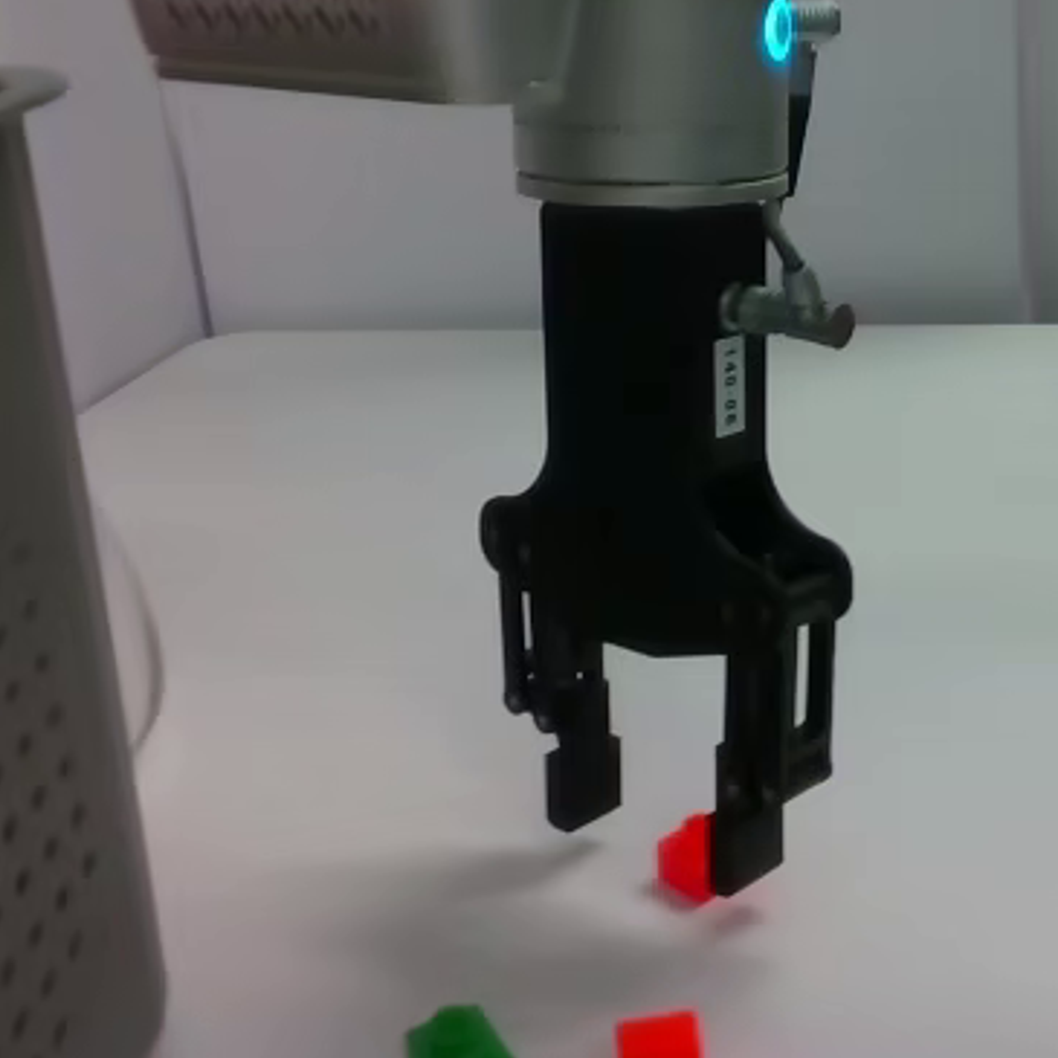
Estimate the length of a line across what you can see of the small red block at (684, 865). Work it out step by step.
True size ≈ 1.8 cm
Edge pixels: (682, 822), (686, 903)
Size in the image = √((686 - 682)² + (903 - 822)²) = 81 px
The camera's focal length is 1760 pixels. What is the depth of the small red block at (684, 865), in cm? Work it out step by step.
Depth = focal length · true size / size in the image = 1760 · 1.8 / 81 = 39.1 cm
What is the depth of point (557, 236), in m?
0.321
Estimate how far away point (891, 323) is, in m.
0.819
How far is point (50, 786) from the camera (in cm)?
30.5
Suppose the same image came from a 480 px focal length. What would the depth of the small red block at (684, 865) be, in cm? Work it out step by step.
Depth = focal length · true size / size in the image = 480 · 1.8 / 81 = 10.7 cm
